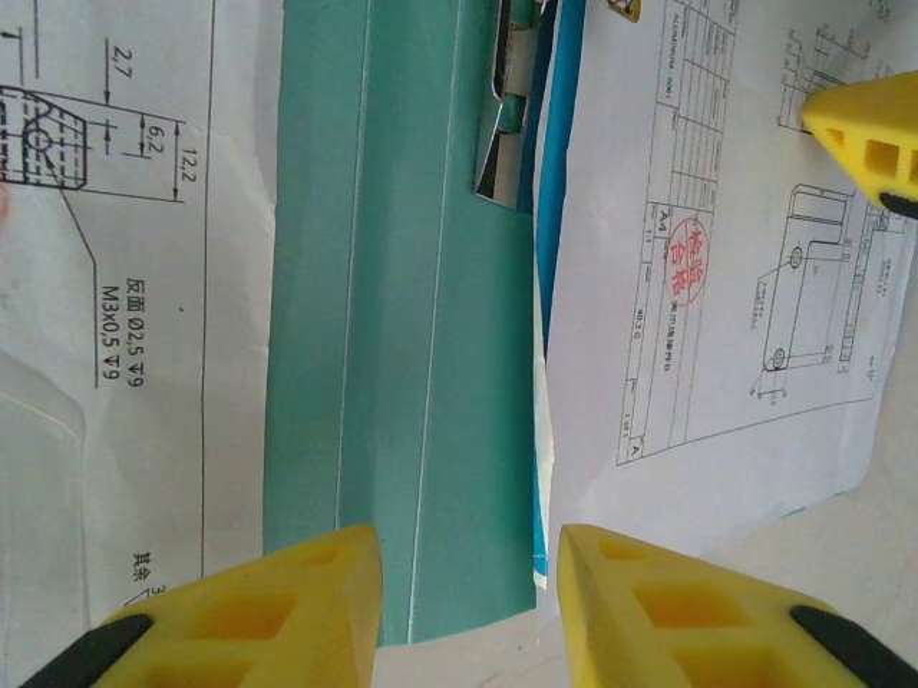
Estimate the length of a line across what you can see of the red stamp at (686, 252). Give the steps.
Real size ≈ 2.6 cm
Opposite edges: (686, 218), (686, 304)
Size in the image = 304 - 218 = 86 px
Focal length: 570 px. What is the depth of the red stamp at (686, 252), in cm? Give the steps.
Depth = focal length * real size / size in the image = 570 * 2.6 / 86 = 17.2 cm
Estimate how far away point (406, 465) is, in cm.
12.7
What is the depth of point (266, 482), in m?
0.11
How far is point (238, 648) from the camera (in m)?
0.06
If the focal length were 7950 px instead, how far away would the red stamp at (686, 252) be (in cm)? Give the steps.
Depth = focal length * real size / size in the image = 7950 * 2.6 / 86 = 240.3 cm
